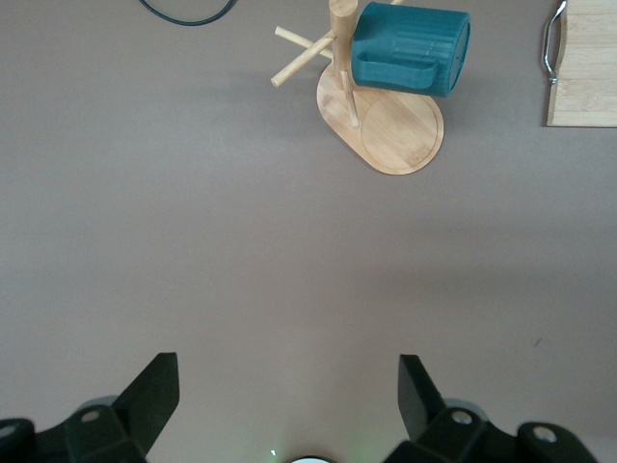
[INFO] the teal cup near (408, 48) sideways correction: Right by 3.9 in.
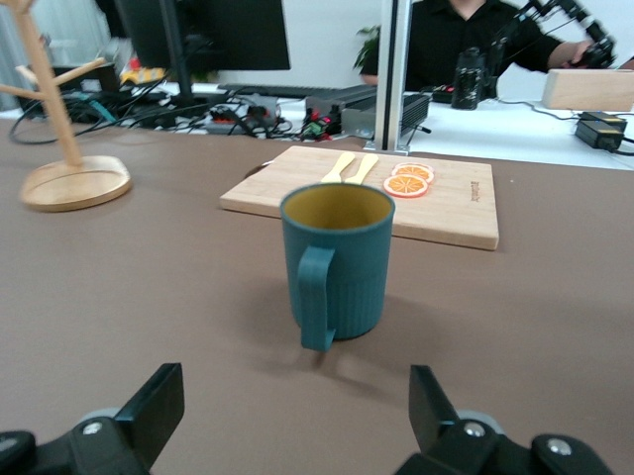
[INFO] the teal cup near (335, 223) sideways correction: Right by 0.9 in.
